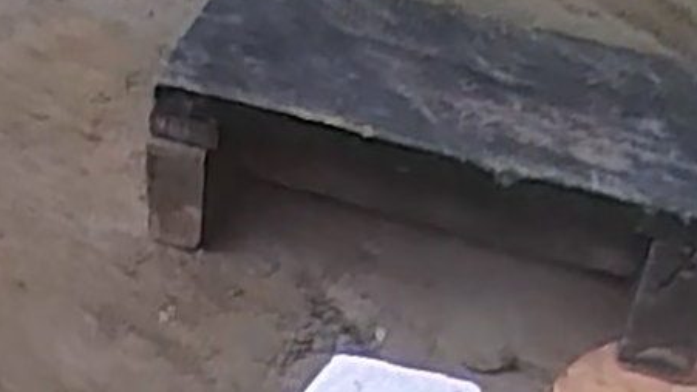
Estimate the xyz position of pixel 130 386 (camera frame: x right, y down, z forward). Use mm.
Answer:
(-149, 130, 812)

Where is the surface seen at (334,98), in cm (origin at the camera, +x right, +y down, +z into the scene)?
(-1.0, -6.8, 84.9)

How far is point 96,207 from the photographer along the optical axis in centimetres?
95.4

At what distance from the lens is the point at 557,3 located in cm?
131.8

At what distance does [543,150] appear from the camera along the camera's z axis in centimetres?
83.0

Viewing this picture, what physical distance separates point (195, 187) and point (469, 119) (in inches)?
8.03

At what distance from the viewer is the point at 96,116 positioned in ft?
3.421

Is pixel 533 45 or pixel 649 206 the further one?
pixel 533 45

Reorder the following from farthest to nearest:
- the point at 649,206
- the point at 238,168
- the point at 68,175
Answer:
1. the point at 68,175
2. the point at 238,168
3. the point at 649,206

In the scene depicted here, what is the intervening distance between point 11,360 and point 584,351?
0.408 metres

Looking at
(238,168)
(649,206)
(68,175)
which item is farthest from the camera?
(68,175)

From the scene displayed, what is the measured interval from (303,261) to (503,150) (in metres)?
0.192

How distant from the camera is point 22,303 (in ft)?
2.790

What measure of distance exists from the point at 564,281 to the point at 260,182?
24.7cm

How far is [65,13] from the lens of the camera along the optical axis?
1155 millimetres

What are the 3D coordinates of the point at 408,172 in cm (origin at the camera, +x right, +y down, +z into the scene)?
(4.2, -1.7, 85.7)

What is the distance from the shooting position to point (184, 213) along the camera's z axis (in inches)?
35.53

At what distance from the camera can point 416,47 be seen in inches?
36.35

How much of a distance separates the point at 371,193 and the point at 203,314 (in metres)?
0.154

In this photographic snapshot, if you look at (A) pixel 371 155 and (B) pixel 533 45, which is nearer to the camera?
(A) pixel 371 155

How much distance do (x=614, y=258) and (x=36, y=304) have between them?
421 mm

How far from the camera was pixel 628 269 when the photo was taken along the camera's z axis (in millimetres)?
900

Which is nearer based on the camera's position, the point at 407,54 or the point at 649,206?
the point at 649,206
